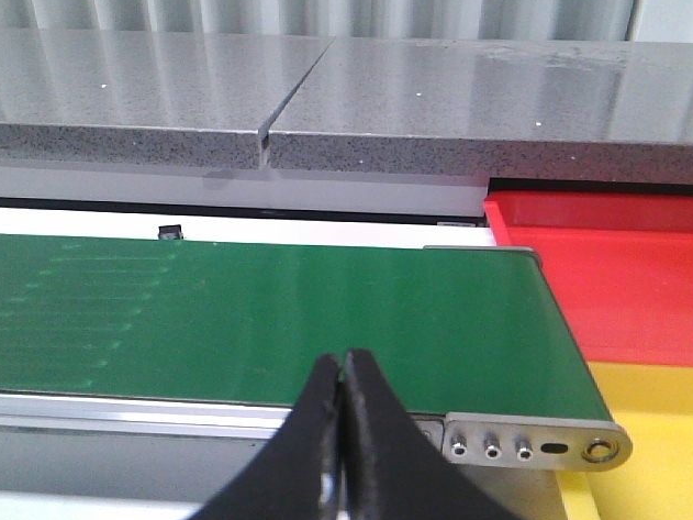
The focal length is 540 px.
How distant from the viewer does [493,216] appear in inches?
20.18

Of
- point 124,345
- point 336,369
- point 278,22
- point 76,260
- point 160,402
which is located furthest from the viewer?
point 278,22

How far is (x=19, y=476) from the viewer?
0.927 feet

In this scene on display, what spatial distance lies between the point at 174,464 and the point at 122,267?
0.137m

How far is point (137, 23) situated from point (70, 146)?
2.223ft

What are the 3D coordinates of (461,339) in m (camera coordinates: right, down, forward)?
(0.061, 0.042, 0.289)

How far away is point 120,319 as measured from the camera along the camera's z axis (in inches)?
11.88

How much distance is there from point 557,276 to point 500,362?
235 millimetres

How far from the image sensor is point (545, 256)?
51.0cm

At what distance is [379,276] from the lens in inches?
13.45

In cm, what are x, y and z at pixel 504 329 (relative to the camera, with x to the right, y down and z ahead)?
(8.6, 3.8, 29.7)

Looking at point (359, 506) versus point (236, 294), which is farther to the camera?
point (236, 294)

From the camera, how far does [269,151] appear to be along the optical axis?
52.2 centimetres

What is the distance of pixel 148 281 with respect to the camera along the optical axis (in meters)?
0.334

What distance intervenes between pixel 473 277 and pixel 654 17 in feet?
2.967

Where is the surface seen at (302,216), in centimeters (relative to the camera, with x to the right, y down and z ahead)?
(-4.7, -4.7, 57.2)

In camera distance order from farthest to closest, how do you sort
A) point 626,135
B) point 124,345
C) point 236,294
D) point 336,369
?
point 626,135 → point 236,294 → point 124,345 → point 336,369

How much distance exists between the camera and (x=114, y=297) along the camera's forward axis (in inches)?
12.56

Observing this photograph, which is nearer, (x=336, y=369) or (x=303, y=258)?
(x=336, y=369)

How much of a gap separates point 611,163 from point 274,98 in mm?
358

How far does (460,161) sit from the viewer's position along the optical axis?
512 mm

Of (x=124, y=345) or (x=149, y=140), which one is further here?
(x=149, y=140)

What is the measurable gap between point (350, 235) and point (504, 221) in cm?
15.5
